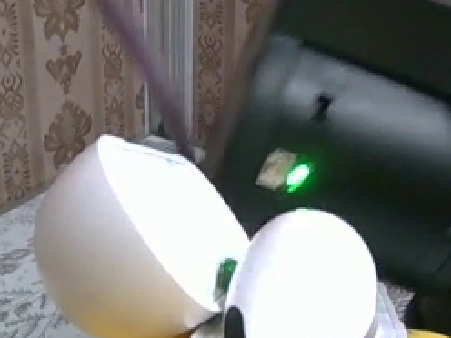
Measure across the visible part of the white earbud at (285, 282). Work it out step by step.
Actual size ≈ 1.4 cm
Edges: (231, 282), (377, 282)
Size in pixels = 377 − 231 = 146 px
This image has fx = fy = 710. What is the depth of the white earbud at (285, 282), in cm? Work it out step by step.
Distance = focal length × actual size ÷ size in pixels = 710 × 1.4 ÷ 146 = 6.8 cm
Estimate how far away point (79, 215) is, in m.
0.064
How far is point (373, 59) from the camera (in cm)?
14.4
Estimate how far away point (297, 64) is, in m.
0.141
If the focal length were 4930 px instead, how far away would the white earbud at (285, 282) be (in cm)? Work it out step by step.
Distance = focal length × actual size ÷ size in pixels = 4930 × 1.4 ÷ 146 = 47.3 cm
